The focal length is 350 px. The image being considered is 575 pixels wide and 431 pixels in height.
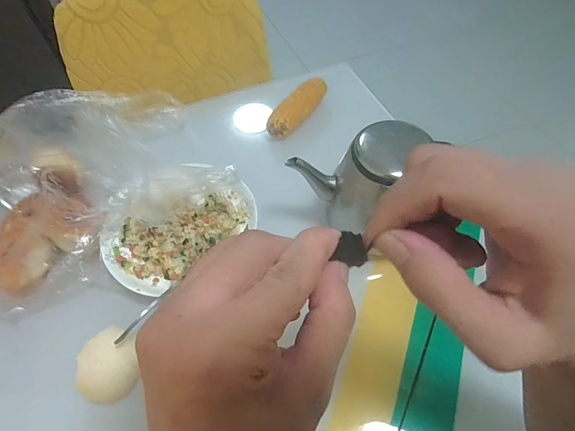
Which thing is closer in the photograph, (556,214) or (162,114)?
(556,214)

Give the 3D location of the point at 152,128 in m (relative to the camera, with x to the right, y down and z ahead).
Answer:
(-0.225, -0.145, 0.589)

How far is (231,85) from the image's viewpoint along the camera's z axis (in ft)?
2.39

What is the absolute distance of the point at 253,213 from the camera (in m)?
0.47

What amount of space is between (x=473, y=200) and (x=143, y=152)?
1.825 feet

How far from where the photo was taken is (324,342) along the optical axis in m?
0.15

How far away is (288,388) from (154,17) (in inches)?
27.40

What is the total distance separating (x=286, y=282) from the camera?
0.462 feet

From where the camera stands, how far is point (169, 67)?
680 mm

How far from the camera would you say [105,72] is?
66.3 cm

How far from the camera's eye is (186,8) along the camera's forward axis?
637 mm

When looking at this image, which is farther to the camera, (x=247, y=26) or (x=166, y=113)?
(x=247, y=26)

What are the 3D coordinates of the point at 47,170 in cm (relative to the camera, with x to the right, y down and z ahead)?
(-28.9, -5.4, 42.5)

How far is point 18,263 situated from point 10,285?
0.03 meters

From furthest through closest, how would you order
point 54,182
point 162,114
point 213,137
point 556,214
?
point 213,137
point 162,114
point 54,182
point 556,214

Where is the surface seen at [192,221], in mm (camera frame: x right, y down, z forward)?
(-125, 8, 463)

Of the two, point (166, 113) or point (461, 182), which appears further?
point (166, 113)

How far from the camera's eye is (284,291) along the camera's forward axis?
13.8 cm

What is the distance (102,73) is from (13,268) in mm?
420

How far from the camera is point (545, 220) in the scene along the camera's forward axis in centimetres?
12.0

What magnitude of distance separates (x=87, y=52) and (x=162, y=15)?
0.15 metres

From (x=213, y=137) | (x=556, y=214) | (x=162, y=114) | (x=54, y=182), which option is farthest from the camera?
(x=213, y=137)

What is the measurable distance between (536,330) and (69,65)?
78.0 centimetres
